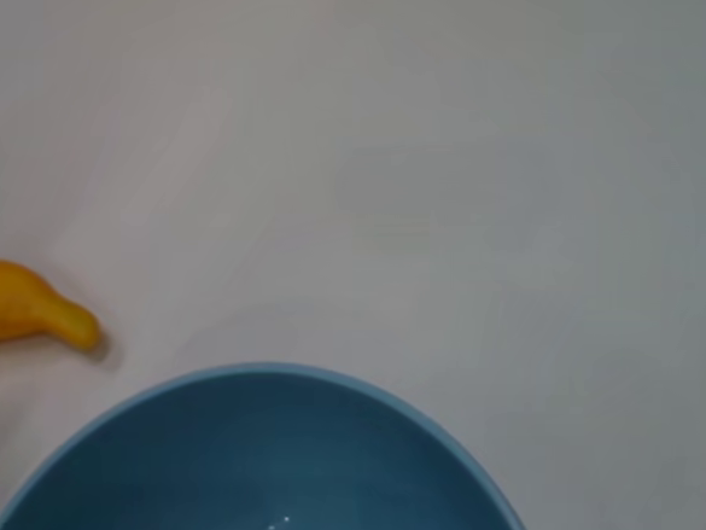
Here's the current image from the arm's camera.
Point <27, 17> lies at roughly 17.4 inches from the camera.
The photo places point <700, 470> at a depth of 10.1 inches.
The camera is separated from point <98, 291> by 12.7 inches.
In this image, the depth of point <234, 343> is roughly 11.8 inches.
Point <234, 343> and point <98, 291> sit about 2.7 inches from each other.
